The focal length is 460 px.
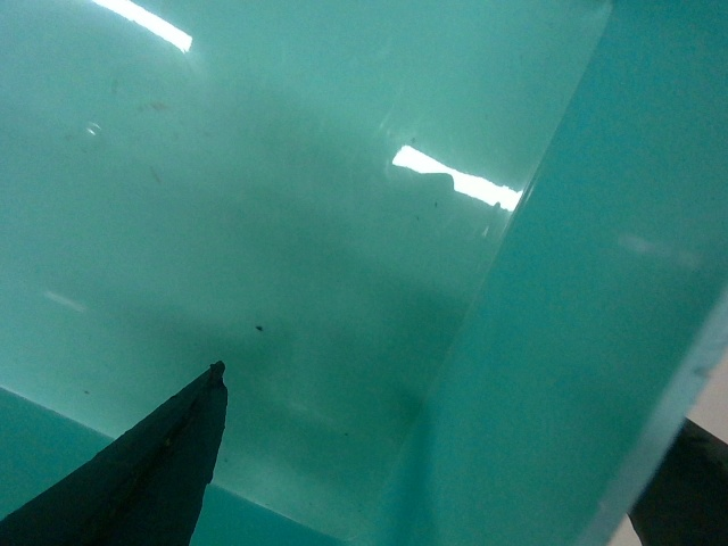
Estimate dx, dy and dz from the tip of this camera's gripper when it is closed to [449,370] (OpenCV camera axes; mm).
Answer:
(17, 6, 50)

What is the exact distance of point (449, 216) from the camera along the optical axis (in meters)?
0.15

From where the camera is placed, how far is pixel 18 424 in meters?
0.17

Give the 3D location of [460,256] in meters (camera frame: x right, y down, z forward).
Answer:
(0.029, -0.008, 0.148)

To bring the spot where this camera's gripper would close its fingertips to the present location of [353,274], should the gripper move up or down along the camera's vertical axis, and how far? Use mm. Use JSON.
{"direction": "up", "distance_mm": 25}

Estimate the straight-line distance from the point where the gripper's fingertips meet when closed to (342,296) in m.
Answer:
0.06

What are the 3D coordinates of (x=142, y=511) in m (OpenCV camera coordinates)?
(-0.035, 0.036, 0.070)

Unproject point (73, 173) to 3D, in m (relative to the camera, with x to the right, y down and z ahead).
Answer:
(-0.104, -0.038, 0.158)

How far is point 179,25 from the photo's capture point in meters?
0.14

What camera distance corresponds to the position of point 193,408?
84 millimetres

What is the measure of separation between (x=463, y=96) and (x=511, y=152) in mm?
23

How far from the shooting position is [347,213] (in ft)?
0.49

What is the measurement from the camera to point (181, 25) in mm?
144

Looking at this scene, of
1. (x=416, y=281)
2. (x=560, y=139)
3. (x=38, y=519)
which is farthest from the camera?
(x=416, y=281)

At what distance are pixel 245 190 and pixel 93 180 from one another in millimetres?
55

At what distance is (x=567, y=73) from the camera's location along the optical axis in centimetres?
13.4

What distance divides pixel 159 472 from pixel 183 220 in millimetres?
103

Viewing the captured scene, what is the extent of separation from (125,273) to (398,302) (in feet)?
0.32

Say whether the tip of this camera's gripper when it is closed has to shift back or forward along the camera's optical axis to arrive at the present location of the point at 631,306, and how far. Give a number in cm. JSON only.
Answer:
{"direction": "back", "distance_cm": 3.0}

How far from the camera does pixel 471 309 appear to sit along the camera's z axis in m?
0.15

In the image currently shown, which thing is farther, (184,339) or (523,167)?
(184,339)

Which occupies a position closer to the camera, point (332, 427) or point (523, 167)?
point (523, 167)

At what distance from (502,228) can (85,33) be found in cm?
15.0

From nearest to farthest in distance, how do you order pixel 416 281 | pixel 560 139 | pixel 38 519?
pixel 38 519
pixel 560 139
pixel 416 281

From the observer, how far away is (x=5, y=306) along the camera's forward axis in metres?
0.17

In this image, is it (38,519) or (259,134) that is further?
(259,134)
